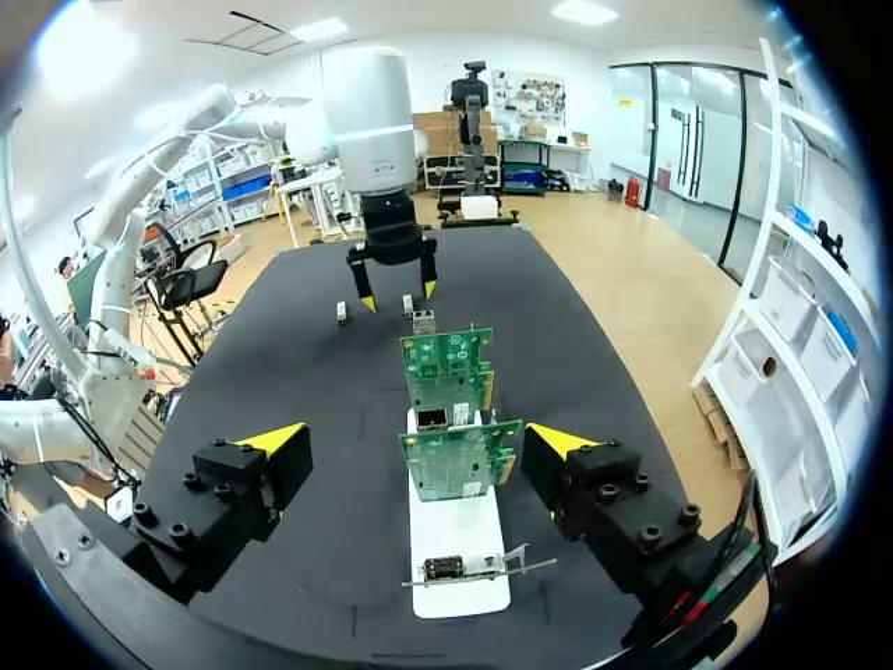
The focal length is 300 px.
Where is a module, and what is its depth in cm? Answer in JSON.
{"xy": [448, 376], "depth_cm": 22.6}
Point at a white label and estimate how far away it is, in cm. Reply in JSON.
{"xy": [461, 411], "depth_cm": 25.7}
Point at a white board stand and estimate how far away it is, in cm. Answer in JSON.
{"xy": [461, 526], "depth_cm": 21.2}
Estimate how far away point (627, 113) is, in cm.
282.1
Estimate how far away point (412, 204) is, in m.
0.362
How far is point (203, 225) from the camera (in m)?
3.476
